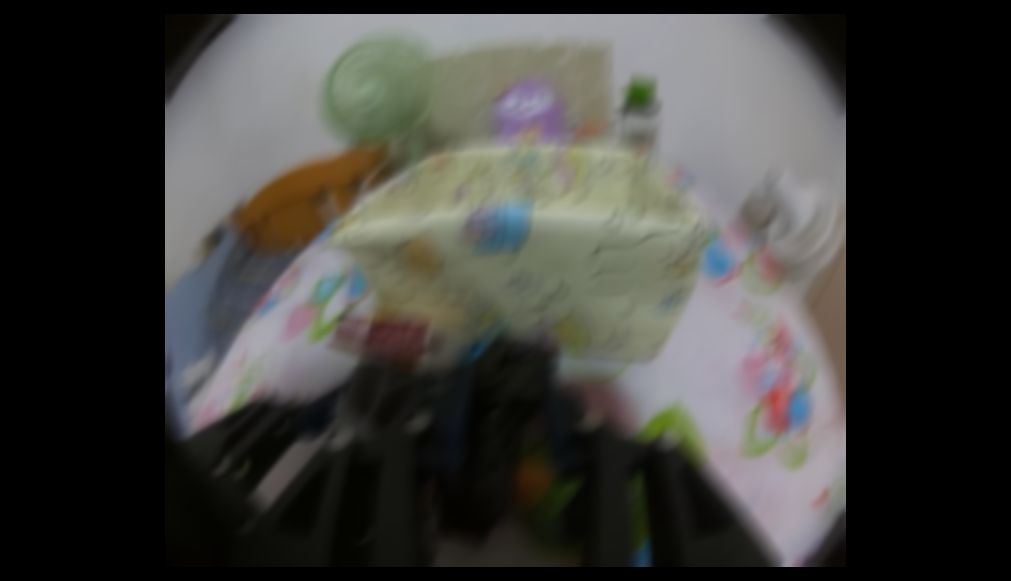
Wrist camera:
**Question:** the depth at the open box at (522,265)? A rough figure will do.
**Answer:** About 115 mm from the camera.

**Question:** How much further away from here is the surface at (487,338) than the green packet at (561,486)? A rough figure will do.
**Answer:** by 75 mm

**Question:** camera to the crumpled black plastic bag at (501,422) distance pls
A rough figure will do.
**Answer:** Maybe 95 mm.

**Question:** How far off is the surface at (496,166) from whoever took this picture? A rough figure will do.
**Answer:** Roughly 220 mm.

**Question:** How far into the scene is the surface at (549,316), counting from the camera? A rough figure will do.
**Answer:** Somewhere near 136 mm.

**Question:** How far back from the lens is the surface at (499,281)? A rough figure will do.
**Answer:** Its depth is about 125 mm.

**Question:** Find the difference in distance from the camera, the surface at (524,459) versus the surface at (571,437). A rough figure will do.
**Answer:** My estimate is 26 mm.

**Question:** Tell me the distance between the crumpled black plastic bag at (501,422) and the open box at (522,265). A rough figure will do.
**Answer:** Close to 67 mm.

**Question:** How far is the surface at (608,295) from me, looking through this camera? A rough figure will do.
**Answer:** The camera is 117 mm from the surface at (608,295).

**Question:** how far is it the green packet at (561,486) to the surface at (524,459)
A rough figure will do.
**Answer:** My estimate is 21 mm.

